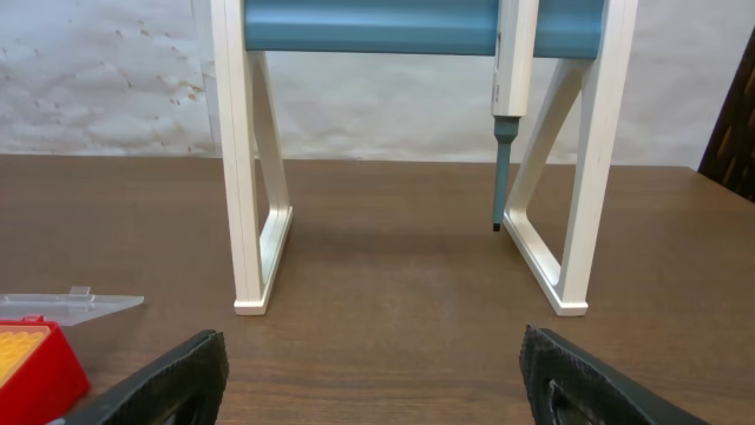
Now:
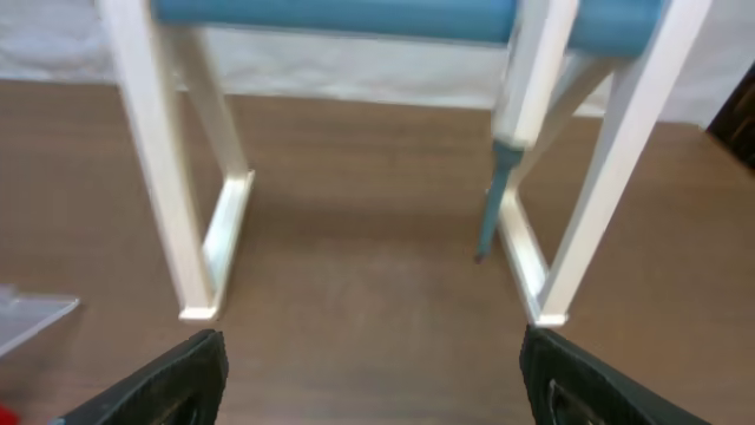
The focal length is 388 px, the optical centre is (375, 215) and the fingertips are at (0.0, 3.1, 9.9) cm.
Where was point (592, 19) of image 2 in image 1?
[551, 31]
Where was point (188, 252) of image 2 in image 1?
[250, 242]
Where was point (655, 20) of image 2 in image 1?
[600, 30]
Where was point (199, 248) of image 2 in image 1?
[258, 243]
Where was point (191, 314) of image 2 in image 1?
[245, 304]
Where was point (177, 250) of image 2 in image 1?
[240, 241]
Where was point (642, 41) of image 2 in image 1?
[594, 45]
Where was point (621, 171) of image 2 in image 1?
[601, 159]
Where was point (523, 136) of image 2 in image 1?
[517, 108]
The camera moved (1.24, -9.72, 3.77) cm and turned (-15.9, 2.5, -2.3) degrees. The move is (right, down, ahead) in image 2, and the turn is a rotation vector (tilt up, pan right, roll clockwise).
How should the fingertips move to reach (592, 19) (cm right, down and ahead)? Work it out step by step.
Match in image 1: (551, 31)
Lens distortion: small
Corrected for the turn = (551, 31) rotated by (15.9, -2.5, 2.3) degrees = (574, -110)
Disparity in y = -110 - 19 = -129 px
Pixels from centre = -110 - 215 = -325 px
Depth = (focal length × move down - pixels from centre × move ahead) / disparity = (388 × (-9.72) - (-325) × 3.77) / (-129) = (-3771.36 - (-1225.25)) / (-129) = -2546.11 / (-129) = 19.7 cm
Right of the camera ≈ 11.2 cm
Down from the camera ≈ -10.1 cm
Offset = (right, down, depth) - fingertips = (11.2, -10.1, 19.7) - (0.0, 3.1, 9.9) = (11.2, -13.2, 9.8) cm
Between the fingers? no
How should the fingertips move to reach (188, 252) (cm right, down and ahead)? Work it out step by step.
Match in image 1: (250, 242)
Lens distortion: small
Corrected for the turn = (250, 242) rotated by (15.9, -2.5, 2.3) degrees = (229, 127)
Disparity in y = 127 - 252 = -125 px
Pixels from centre = 127 - 215 = -88 px
Depth = (focal length × move down - pixels from centre × move ahead) / disparity = (388 × (-9.72) - (-88) × 3.77) / (-125) = (-3771.36 - (-331.76)) / (-125) = -3439.6 / (-125) = 27.5 cm
Right of the camera = (x - centre x) × depth / focal length = (188 - 375) × 27.5 / 388 = -13.3 cm
Down from the camera = (y - centre y) × depth / focal length = (252 - 215) × 27.5 / 388 = 2.6 cm
Offset = (right, down, depth) - fingertips = (-13.3, 2.6, 27.5) - (0.0, 3.1, 9.9) = (-13.3, -0.5, 17.6) cm
Between the fingers? no
